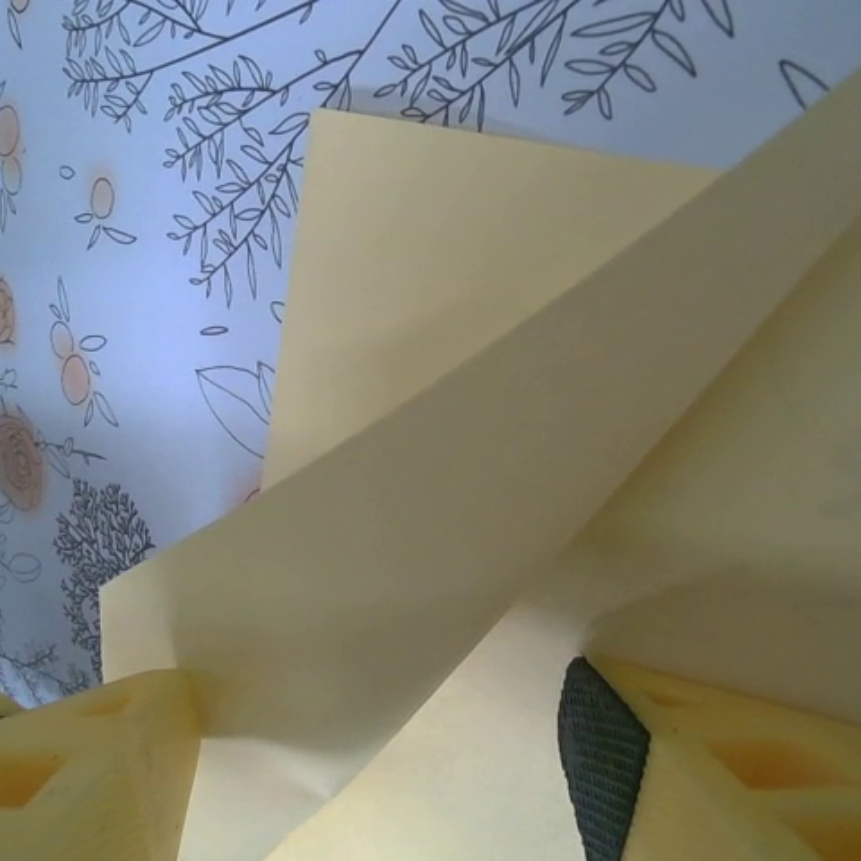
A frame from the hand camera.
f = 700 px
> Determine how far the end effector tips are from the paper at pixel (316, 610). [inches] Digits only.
0.6
